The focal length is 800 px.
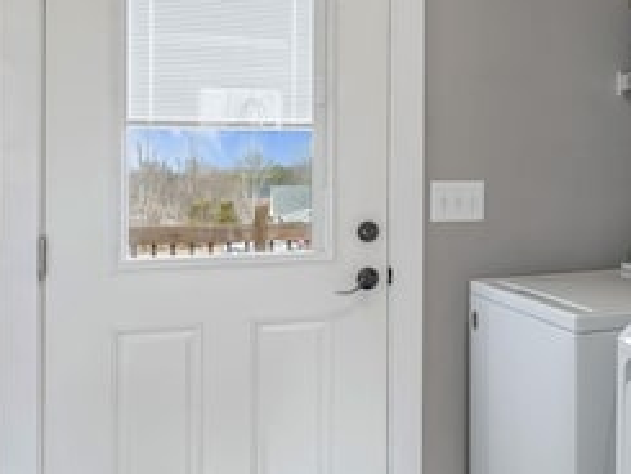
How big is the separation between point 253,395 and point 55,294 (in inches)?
21.7

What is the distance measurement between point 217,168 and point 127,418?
678 millimetres

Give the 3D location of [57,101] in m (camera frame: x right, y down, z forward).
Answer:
(-0.60, -0.34, 2.18)

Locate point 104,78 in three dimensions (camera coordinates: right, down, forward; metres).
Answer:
(-0.50, -0.40, 2.19)

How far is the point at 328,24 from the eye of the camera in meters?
2.25

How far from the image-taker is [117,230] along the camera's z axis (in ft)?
7.30

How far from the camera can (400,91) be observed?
2.25m

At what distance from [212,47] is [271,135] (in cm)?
27

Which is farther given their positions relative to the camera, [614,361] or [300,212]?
[300,212]

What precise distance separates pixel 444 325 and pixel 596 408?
0.73 m

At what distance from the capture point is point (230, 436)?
2270mm

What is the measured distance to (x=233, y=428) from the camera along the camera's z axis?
227 centimetres

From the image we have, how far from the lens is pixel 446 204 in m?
2.29

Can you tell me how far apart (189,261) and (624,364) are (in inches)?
48.8

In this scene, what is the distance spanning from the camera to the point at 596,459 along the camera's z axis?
164 centimetres

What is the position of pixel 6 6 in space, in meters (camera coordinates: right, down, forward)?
(-0.71, -0.56, 2.14)

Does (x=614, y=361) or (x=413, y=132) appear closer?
(x=614, y=361)

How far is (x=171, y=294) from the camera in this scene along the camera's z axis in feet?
7.37

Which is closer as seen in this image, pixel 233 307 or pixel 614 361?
pixel 614 361

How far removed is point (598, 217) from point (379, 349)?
0.77 meters

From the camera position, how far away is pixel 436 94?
7.46 ft
